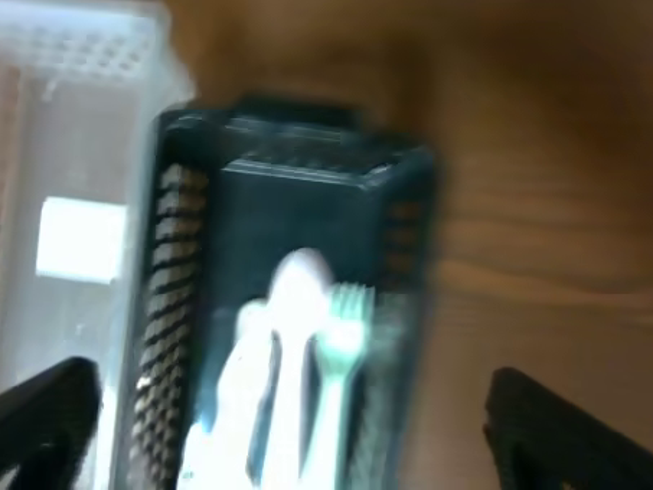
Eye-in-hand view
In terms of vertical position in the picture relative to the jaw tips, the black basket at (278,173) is further up.
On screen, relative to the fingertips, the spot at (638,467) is lower.
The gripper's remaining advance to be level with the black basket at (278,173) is 19.6 cm.
